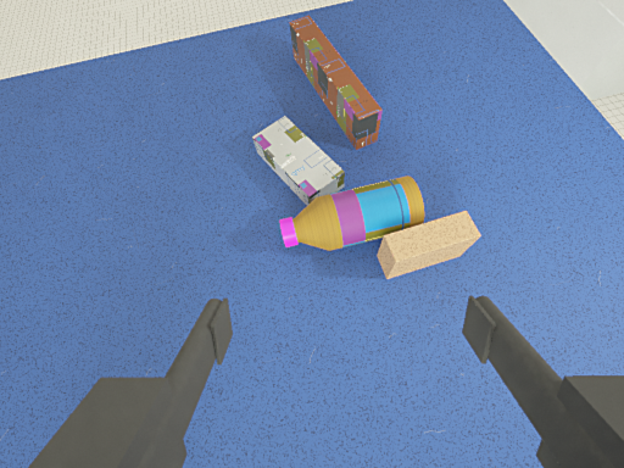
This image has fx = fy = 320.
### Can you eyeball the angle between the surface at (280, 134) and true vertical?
90 degrees

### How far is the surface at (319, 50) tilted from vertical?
89 degrees

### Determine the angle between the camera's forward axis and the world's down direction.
25 degrees

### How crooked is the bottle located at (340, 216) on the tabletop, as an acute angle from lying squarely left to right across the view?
13 degrees

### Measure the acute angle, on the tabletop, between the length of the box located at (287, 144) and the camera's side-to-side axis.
51 degrees

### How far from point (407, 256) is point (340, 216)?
7.3 centimetres

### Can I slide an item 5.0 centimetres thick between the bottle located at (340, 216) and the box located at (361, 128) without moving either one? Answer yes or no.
yes

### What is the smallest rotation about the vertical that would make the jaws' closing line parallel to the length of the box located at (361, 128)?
65 degrees

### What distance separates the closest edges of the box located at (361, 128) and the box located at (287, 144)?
4.8 centimetres

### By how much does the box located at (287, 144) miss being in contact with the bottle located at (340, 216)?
0.7 centimetres

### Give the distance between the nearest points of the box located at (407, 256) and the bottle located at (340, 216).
0.7 centimetres

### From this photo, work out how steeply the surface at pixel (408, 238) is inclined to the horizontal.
0 degrees

